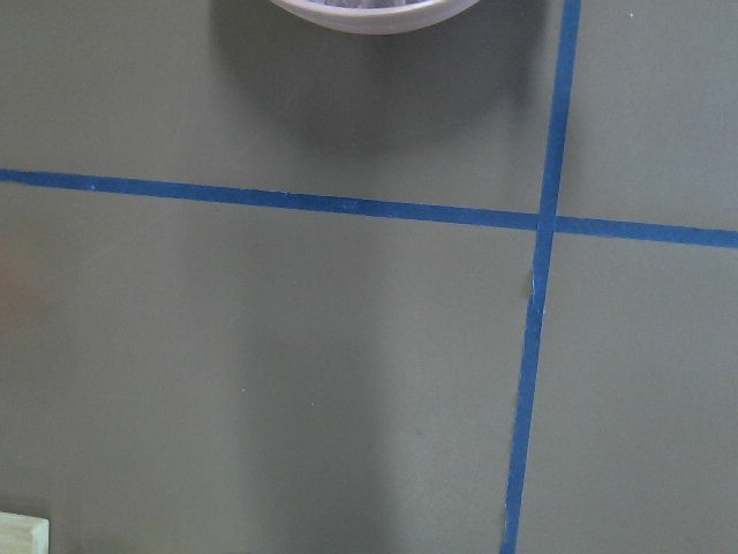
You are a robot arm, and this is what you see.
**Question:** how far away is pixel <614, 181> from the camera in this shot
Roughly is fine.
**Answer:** 0.32 m

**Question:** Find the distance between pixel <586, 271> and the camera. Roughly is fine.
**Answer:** 0.32 m

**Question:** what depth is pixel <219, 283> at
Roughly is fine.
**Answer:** 0.34 m

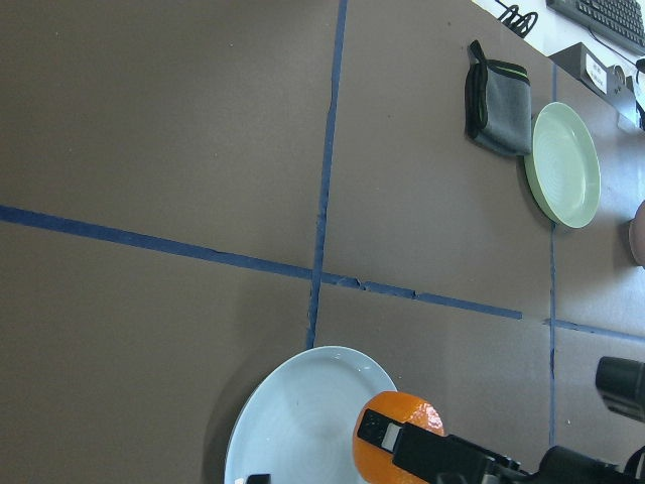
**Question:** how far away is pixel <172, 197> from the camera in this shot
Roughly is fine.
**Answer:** 0.36 m

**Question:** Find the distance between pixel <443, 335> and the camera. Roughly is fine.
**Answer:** 0.52 m

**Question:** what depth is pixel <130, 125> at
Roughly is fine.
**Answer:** 0.35 m

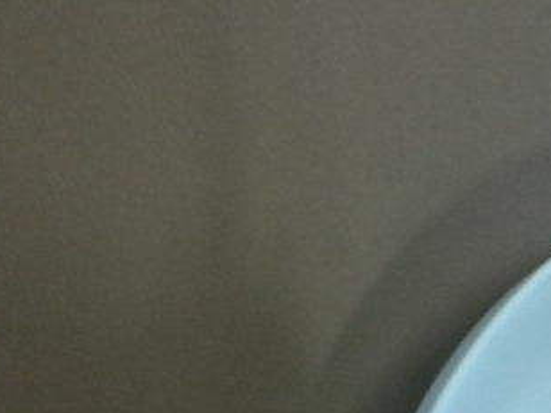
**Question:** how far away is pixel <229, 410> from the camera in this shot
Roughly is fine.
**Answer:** 0.15 m

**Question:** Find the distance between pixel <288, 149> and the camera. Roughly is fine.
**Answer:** 0.16 m

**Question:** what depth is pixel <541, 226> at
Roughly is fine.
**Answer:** 0.17 m

